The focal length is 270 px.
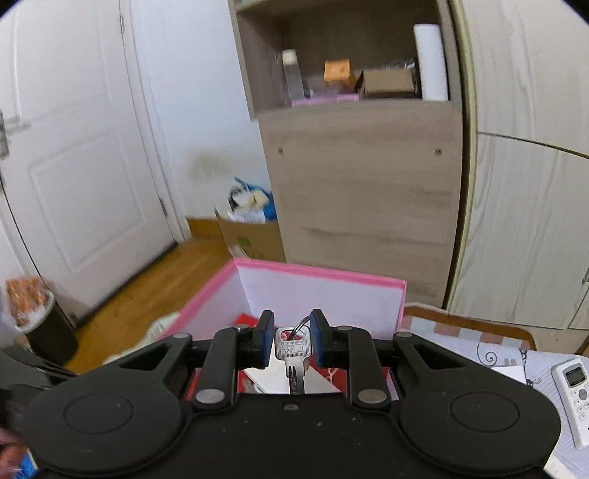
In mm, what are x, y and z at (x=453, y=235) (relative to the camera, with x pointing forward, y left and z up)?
(514, -353, 44)

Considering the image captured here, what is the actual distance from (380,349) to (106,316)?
1290 millimetres

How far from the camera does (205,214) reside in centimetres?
145.0

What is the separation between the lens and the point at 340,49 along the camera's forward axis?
0.64 m

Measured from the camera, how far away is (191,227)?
1537 mm

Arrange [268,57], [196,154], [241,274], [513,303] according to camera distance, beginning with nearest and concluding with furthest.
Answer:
1. [241,274]
2. [513,303]
3. [268,57]
4. [196,154]

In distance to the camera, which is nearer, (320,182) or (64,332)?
(320,182)

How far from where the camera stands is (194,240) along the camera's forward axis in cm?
149.2

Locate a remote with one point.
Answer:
[578, 391]

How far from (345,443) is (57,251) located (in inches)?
51.39

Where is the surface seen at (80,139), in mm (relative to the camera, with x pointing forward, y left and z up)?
(874, 932, 519)

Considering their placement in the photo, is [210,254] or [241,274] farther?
[210,254]

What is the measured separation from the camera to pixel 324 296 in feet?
0.98

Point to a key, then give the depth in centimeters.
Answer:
[293, 350], 11.8 centimeters

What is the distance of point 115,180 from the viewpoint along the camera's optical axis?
3.600 feet

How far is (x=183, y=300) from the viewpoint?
1048 mm

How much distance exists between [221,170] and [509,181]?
115.7 cm

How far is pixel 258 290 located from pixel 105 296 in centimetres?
116.0

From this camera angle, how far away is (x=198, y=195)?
1389mm
